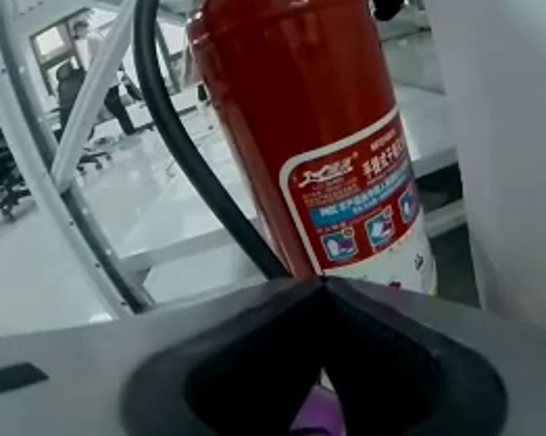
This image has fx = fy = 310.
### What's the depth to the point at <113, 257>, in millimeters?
about 405 millimeters

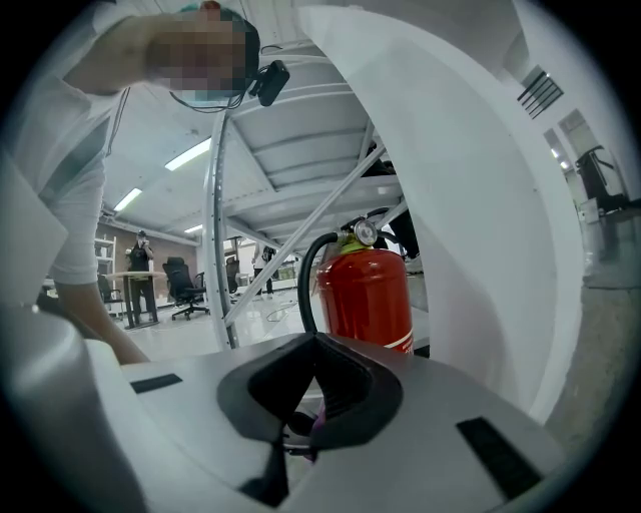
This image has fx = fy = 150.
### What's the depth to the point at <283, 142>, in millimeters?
about 596 millimeters

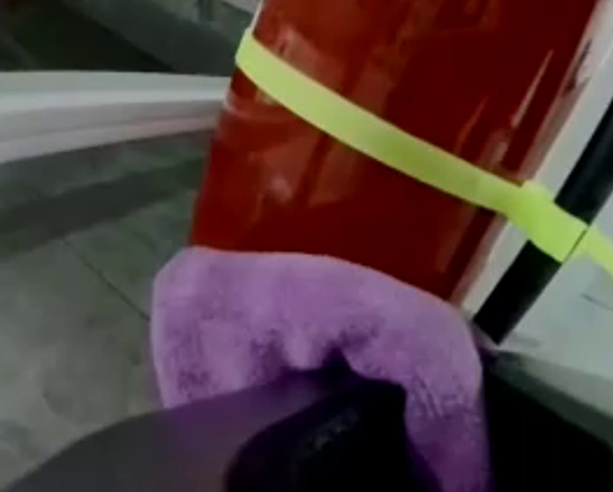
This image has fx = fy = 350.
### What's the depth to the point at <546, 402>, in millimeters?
about 61 millimeters

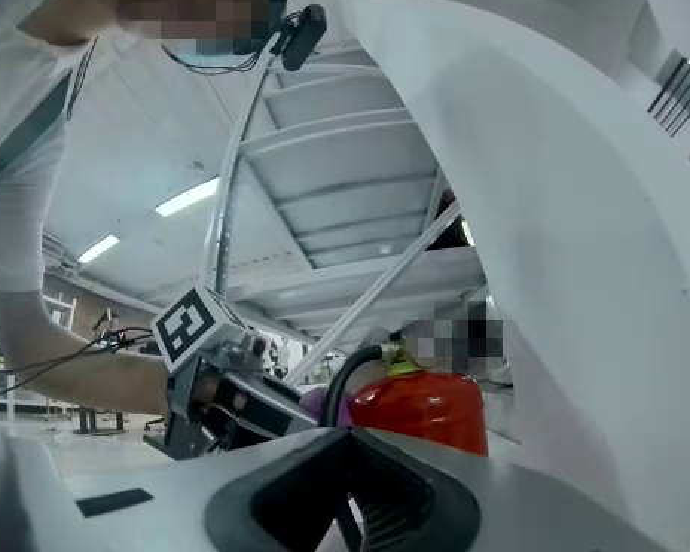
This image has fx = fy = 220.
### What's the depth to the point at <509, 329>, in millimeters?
about 215 millimeters

